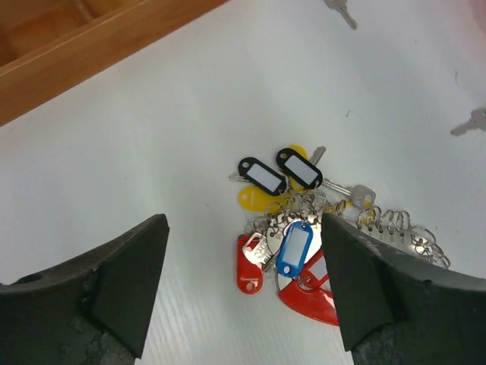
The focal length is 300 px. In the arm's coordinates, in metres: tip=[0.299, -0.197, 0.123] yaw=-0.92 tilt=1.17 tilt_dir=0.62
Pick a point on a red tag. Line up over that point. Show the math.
Red tag: at (248, 273)
Spot straight below the gripper: (234, 240)
Offset right in the image ≈ 0.011 m
Offset up in the image ≈ -0.027 m
Image right, in the arm's axes = (cos(yaw), sin(yaw)) = (cos(-0.92), sin(-0.92)) = (0.606, -0.796)
Image up, in the arm's axes = (-sin(yaw), cos(yaw)) = (0.796, 0.606)
Move = offset right × image right + offset up × image up = 0.011 × (0.606, -0.796) + (-0.027) × (0.796, 0.606) = (-0.015, -0.025) m
Target = tip + move = (0.299, -0.197) + (-0.015, -0.025) = (0.284, -0.222) m
Length of the move = √((-0.015)² + (-0.025)²) = 0.029 m
Lined up already (within 0.02 m)? 0.029 ≥ 0.02, so no
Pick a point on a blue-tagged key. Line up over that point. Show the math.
Blue-tagged key: at (291, 260)
Spot straight below the gripper: (234, 240)
Offset right in the image ≈ 0.046 m
Offset up in the image ≈ -0.017 m
Image right, in the arm's axes = (cos(yaw), sin(yaw)) = (cos(-0.92), sin(-0.92)) = (0.606, -0.796)
Image up, in the arm's axes = (-sin(yaw), cos(yaw)) = (0.796, 0.606)
Move = offset right × image right + offset up × image up = 0.046 × (0.606, -0.796) + (-0.017) × (0.796, 0.606) = (0.014, -0.047) m
Target = tip + move = (0.299, -0.197) + (0.014, -0.047) = (0.313, -0.244) m
Length of the move = √(0.014² + (-0.047)²) = 0.049 m
Lined up already (within 0.02 m)? 0.049 ≥ 0.02, so no
